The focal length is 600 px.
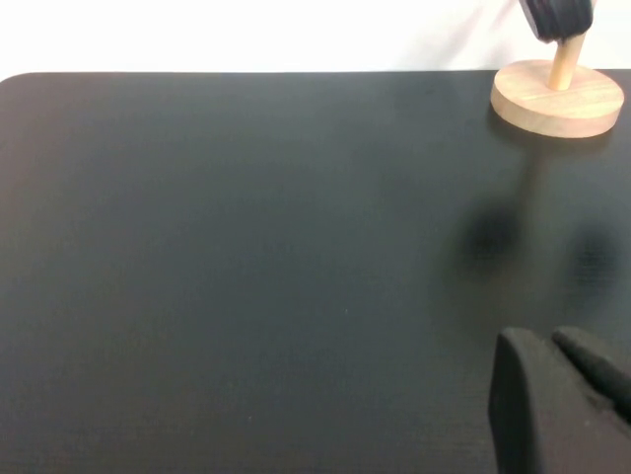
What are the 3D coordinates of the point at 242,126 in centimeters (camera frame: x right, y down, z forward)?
(-6.7, -10.3, 53.4)

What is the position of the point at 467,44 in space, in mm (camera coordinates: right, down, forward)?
(158, -209, 638)

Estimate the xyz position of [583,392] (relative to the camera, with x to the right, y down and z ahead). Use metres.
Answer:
(0.040, 0.023, 0.091)

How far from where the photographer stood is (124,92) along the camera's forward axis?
607mm

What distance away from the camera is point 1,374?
1.072 feet

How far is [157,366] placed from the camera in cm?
32.4

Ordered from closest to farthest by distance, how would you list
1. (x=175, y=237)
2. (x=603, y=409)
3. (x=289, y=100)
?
(x=603, y=409) < (x=175, y=237) < (x=289, y=100)

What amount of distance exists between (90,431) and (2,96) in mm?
456

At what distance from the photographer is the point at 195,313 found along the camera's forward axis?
35.3cm

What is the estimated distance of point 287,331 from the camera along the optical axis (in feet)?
1.108

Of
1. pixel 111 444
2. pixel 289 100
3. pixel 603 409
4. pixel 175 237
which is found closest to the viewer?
pixel 603 409

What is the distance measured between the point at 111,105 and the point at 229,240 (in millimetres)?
261

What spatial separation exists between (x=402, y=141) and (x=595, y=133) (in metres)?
0.162

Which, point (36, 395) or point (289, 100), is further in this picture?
point (289, 100)

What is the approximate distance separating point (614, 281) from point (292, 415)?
0.207 meters

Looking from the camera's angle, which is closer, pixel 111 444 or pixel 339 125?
pixel 111 444

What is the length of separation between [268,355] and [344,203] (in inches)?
5.74

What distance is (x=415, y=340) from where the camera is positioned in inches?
12.90

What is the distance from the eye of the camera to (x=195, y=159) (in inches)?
19.44

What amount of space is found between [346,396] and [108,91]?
0.445m

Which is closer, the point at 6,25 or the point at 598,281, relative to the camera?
the point at 598,281

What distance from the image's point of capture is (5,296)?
376 millimetres

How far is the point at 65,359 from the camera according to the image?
332 mm
